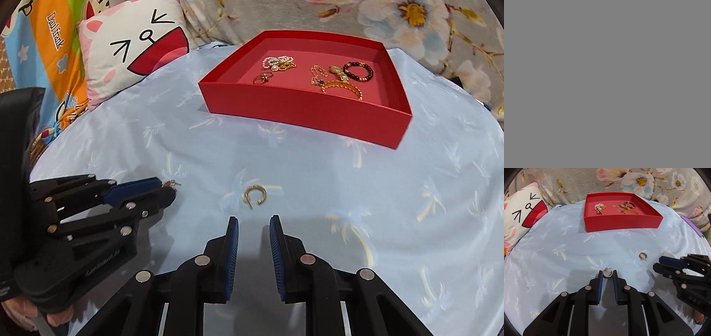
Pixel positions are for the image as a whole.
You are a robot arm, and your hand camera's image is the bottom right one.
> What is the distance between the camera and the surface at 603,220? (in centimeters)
~18.4 cm.
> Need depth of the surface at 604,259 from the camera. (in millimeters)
~150 mm.
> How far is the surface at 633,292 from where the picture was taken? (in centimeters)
~7.0 cm.
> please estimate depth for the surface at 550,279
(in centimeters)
~11.6 cm.
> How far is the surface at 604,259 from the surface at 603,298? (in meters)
~0.073 m.
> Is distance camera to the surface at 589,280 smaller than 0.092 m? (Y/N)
N.
